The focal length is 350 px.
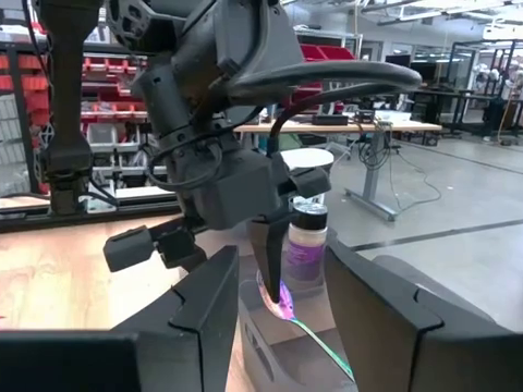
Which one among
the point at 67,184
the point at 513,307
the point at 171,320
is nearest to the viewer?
the point at 171,320

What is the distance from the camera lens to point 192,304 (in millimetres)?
66

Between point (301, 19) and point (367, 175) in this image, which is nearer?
point (367, 175)

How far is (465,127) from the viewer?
5.937m

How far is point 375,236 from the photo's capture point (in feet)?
8.643

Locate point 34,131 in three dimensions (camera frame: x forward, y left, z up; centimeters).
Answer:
(229.5, 153.7, 43.9)

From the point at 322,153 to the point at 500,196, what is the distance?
92.65 inches

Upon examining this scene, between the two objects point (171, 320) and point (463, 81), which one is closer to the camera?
point (171, 320)

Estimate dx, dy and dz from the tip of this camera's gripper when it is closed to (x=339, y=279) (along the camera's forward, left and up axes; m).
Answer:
(-0.016, -0.014, -0.003)

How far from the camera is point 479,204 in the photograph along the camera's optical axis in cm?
338.8

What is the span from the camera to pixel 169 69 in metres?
0.245

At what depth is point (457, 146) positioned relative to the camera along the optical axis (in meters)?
5.721

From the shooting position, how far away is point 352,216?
297.9 cm

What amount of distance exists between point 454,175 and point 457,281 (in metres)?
2.588

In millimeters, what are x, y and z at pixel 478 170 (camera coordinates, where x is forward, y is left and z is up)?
(4623, -2787, 331)

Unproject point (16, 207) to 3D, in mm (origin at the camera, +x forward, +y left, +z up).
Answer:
(626, 453, -21)

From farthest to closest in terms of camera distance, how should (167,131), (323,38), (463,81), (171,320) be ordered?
(463,81) > (323,38) > (167,131) > (171,320)

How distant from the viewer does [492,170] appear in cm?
465.3

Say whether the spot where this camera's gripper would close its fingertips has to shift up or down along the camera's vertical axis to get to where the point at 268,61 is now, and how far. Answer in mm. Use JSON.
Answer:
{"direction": "up", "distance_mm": 97}

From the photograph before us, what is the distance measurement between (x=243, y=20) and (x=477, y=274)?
8.081ft

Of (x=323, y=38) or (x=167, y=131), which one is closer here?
(x=167, y=131)

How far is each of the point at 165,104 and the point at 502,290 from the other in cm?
237.9

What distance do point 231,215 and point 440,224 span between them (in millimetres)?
3064

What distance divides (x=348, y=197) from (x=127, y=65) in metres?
2.284

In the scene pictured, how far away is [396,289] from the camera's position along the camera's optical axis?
0.243 ft

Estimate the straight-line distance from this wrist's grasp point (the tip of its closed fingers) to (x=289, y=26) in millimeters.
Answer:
163

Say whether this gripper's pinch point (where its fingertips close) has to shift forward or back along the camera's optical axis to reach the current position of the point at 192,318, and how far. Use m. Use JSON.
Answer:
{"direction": "back", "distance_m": 0.048}
